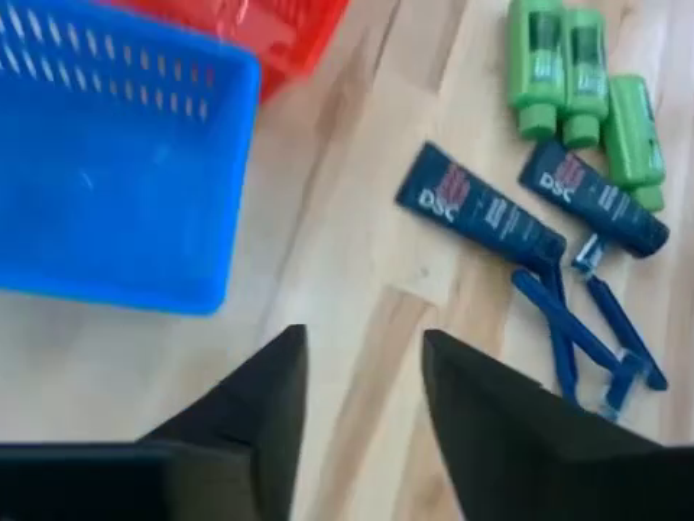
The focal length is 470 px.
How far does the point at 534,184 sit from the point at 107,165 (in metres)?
0.256

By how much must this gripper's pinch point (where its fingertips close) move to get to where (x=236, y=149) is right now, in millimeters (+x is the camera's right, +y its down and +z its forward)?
(-49, -65, 78)

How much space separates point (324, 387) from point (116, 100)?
177 millimetres

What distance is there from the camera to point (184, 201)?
230mm

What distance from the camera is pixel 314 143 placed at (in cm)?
26.5

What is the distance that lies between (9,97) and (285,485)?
0.742ft

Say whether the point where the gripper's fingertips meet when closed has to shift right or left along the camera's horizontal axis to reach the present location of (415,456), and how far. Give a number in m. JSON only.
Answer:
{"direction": "right", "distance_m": 0.032}

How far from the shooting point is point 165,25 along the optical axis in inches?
7.25

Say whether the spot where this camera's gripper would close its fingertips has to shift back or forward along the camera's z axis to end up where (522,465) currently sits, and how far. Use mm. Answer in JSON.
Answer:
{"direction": "back", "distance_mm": 45}

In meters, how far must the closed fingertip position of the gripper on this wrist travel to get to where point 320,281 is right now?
0.143

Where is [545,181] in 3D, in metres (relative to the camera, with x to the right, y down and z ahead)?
(0.130, -0.052, 0.314)

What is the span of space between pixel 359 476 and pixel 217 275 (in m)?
0.136

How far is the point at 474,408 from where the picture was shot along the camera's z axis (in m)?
0.078

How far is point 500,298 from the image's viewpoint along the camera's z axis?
11.52 inches

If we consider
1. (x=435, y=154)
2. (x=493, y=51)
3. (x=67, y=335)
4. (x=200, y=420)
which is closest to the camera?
(x=200, y=420)

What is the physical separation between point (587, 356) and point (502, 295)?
74mm

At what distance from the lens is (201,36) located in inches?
7.46

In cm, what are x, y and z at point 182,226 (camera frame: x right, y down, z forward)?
(-8.2, -1.7, 22.8)

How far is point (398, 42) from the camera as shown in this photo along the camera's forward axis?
299 mm

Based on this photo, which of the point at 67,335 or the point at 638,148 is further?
the point at 638,148

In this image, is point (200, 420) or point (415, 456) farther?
point (415, 456)

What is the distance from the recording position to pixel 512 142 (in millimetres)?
319

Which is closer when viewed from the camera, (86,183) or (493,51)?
(86,183)

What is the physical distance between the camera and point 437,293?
10.90 inches

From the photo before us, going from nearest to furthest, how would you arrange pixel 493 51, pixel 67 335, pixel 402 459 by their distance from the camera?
1. pixel 67 335
2. pixel 402 459
3. pixel 493 51

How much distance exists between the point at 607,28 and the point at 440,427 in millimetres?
402

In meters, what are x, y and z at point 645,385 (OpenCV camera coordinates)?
(0.202, 0.085, 0.324)
